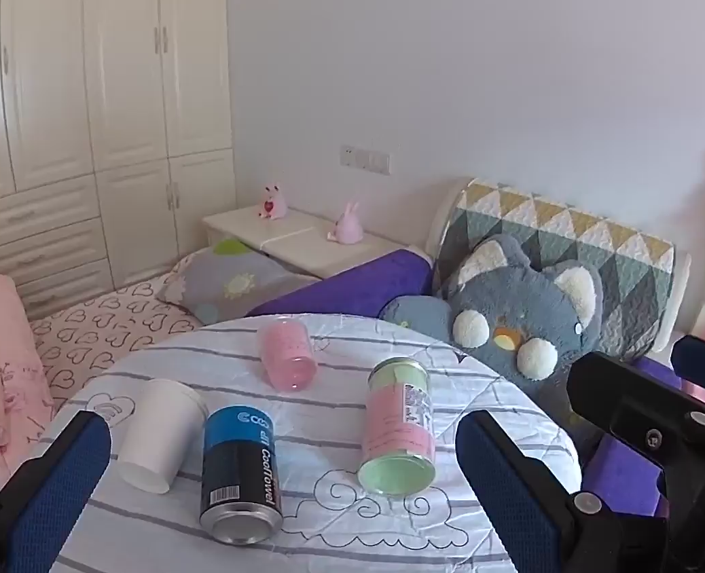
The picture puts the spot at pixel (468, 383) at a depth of 0.49 m.
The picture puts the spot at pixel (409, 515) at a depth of 0.32 m.
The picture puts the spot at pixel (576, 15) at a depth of 0.87 m.
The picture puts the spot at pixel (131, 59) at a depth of 1.56 m.
